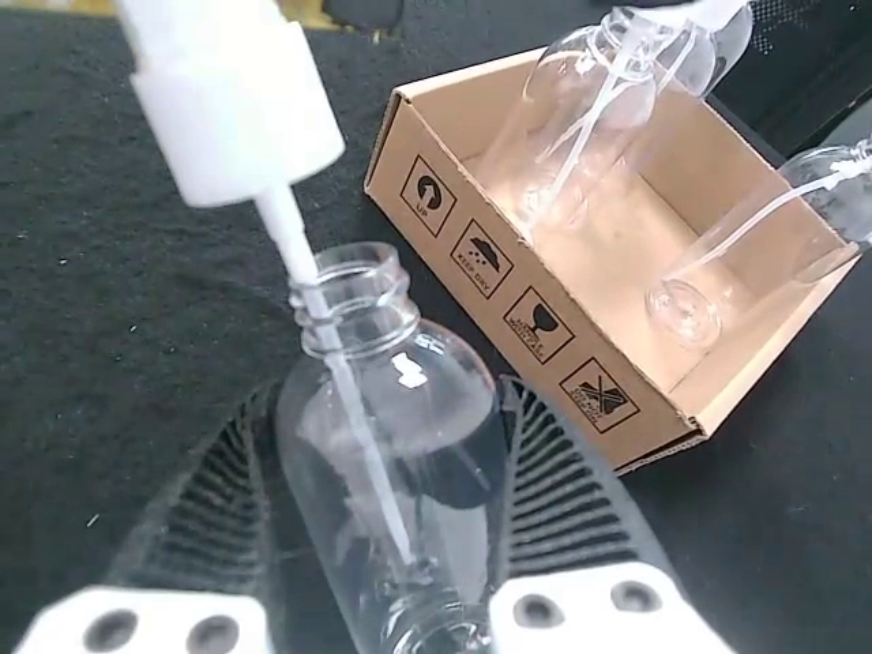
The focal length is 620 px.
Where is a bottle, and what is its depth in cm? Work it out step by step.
Position in the image: (401, 503)
Opposite edges: (282, 461), (504, 437)
Span in the image = √((504 - 282)² + (461 - 437)²) = 223 px
Physical span ≈ 4.4 cm
Depth = focal length · physical span / span in the image = 620 · 4.4 / 223 = 12.2 cm
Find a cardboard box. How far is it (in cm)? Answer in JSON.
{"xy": [559, 305], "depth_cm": 20.3}
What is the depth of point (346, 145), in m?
0.271
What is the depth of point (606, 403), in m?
0.207
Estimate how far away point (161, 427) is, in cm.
18.7
